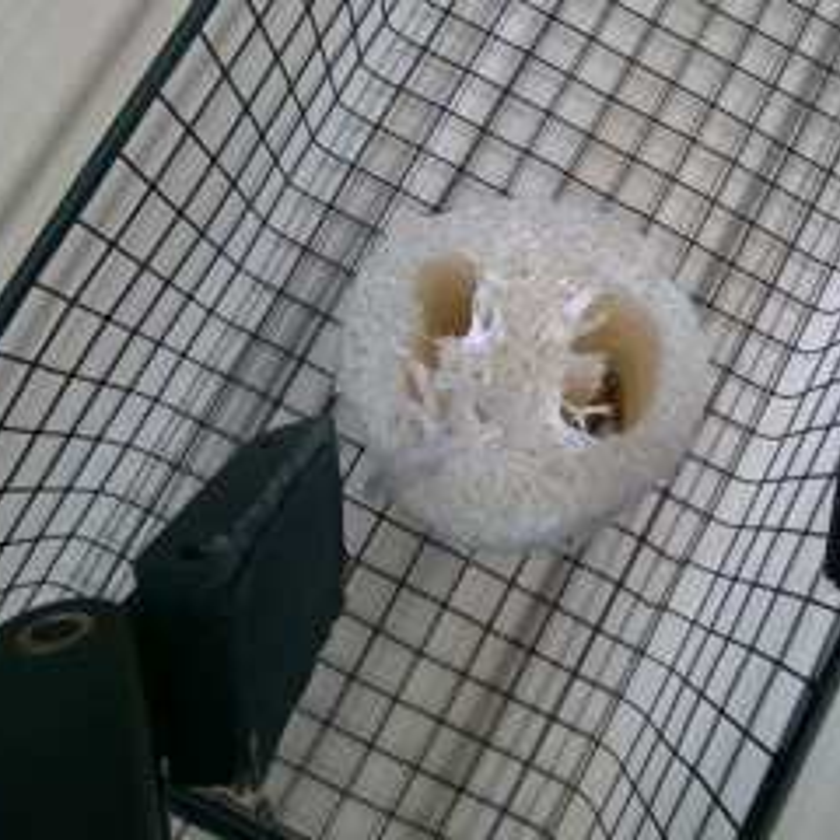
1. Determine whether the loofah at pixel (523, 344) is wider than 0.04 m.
yep
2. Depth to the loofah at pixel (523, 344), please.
0.125 m
